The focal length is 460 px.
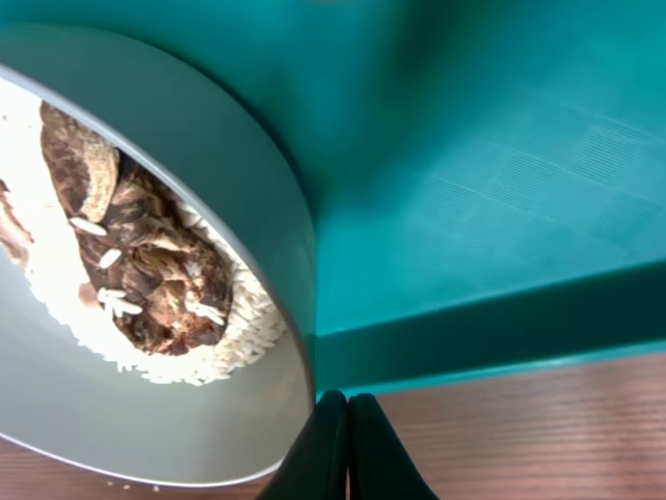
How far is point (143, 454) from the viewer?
0.14m

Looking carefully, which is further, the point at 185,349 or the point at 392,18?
the point at 185,349

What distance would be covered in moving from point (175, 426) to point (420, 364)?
0.268 ft

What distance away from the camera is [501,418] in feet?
0.51

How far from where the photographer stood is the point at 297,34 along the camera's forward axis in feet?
0.30

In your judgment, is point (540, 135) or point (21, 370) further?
point (21, 370)

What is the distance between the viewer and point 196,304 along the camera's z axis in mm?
125

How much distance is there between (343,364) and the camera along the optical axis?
14.0 centimetres

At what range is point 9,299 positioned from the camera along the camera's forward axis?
142mm

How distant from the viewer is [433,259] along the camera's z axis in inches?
4.73

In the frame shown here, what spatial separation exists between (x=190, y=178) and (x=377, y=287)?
70 mm

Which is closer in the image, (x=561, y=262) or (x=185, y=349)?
(x=561, y=262)

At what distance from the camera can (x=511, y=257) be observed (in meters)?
0.11

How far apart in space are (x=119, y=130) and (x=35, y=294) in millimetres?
102

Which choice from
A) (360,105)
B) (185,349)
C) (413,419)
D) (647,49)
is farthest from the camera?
(413,419)

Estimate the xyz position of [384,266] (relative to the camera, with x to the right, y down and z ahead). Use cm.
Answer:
(1.4, 0.5, 12.5)

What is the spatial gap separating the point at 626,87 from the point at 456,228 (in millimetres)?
46

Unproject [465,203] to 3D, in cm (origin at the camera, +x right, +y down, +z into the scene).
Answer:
(3.2, -1.1, 10.8)

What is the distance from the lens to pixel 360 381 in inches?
5.28

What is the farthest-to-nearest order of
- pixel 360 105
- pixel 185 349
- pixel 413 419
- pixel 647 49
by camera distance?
pixel 413 419
pixel 185 349
pixel 360 105
pixel 647 49

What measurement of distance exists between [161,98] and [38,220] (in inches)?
2.68

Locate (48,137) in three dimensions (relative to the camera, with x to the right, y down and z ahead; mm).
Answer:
(-66, -26, 108)

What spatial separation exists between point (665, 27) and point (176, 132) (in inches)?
3.42
